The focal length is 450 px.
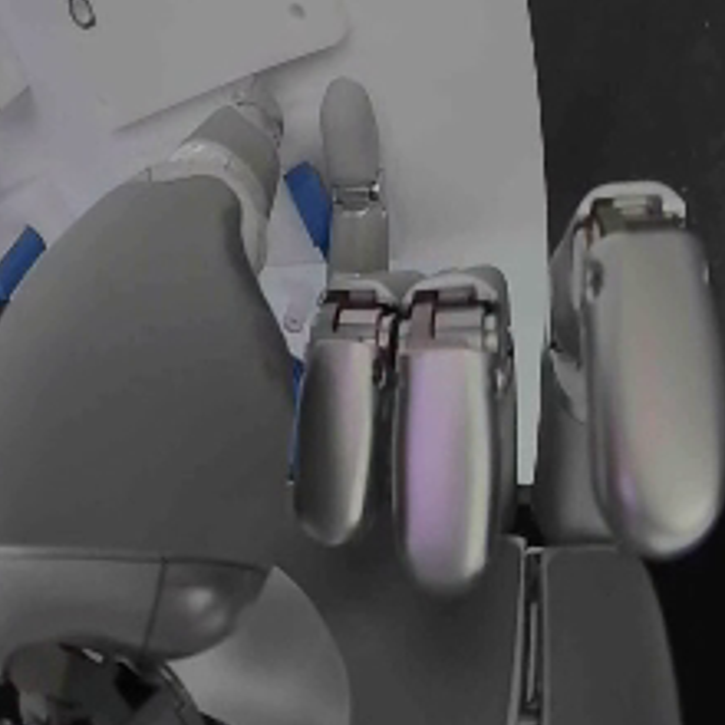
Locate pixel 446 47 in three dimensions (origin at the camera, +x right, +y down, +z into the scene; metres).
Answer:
(0.025, -0.066, 0.108)

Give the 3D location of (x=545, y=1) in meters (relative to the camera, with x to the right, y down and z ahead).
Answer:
(0.051, -0.072, 0.097)

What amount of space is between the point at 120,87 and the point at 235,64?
52mm

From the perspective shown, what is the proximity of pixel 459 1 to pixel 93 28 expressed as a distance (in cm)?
12.1

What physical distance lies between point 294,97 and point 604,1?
9.4 cm

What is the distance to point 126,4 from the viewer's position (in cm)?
10.7

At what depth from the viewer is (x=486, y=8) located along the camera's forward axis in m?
0.099

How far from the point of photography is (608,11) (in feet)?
0.311

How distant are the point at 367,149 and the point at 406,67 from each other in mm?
22

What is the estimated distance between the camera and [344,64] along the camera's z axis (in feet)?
0.382

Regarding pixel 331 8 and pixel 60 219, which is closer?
pixel 331 8

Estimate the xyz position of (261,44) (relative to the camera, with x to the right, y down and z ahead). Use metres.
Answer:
(-0.027, -0.071, 0.110)

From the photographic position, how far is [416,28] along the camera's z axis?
10.6 centimetres

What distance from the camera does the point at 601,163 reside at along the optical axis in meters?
0.125

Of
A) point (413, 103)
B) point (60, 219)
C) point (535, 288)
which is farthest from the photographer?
point (60, 219)

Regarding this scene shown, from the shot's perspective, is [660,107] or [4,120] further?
[4,120]

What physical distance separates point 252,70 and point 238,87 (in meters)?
0.014

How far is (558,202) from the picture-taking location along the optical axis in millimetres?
138

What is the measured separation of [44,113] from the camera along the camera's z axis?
15.7 centimetres

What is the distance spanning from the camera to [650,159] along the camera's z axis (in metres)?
0.120

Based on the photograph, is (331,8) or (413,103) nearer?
(331,8)

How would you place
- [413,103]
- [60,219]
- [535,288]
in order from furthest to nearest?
[60,219], [535,288], [413,103]
